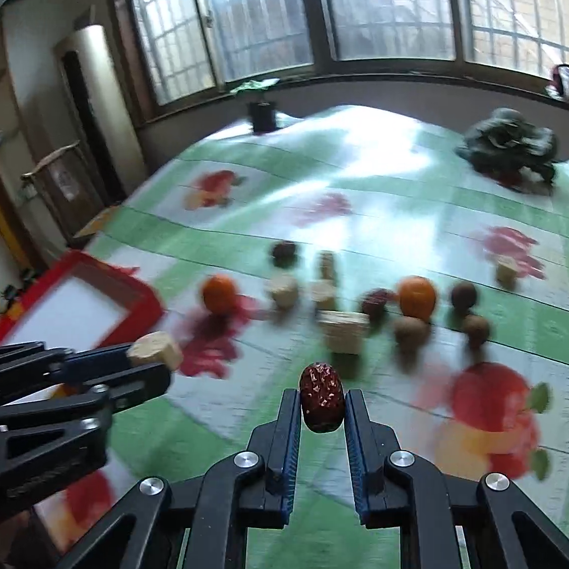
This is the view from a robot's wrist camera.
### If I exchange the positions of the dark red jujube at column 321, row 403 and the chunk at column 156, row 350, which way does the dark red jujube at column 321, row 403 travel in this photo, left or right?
left

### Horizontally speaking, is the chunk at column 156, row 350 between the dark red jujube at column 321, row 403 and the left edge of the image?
yes

